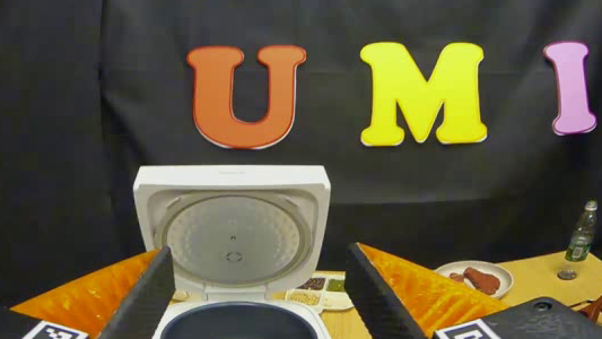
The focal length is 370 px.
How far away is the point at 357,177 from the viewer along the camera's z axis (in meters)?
0.866

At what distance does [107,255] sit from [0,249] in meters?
0.327

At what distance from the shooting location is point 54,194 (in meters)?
0.721

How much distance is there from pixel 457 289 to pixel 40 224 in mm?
879

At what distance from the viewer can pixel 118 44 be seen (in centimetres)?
81.4

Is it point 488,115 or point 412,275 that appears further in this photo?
point 488,115

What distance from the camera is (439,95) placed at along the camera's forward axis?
2.696 feet

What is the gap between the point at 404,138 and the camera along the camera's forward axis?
2.780 ft

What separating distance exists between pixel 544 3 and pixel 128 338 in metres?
1.092

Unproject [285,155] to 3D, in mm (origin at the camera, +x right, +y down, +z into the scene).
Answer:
(-38, -38, 866)

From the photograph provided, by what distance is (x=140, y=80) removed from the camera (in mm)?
836

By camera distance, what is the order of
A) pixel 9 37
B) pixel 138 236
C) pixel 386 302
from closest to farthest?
1. pixel 386 302
2. pixel 9 37
3. pixel 138 236

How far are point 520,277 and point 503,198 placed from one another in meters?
0.252

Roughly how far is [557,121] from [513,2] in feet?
1.224

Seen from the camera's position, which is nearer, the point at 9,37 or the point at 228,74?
the point at 9,37

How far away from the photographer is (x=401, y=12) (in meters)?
0.787

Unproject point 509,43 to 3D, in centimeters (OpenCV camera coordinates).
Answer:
(55.0, -33.1, 76.4)

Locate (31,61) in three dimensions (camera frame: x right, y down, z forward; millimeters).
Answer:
(-608, -241, 610)

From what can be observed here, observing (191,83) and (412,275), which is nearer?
(412,275)

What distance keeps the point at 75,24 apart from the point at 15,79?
23.8 centimetres

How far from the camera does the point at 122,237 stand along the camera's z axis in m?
0.927

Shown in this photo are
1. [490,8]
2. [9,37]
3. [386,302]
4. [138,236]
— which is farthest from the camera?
[138,236]

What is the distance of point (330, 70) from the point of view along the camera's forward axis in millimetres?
831
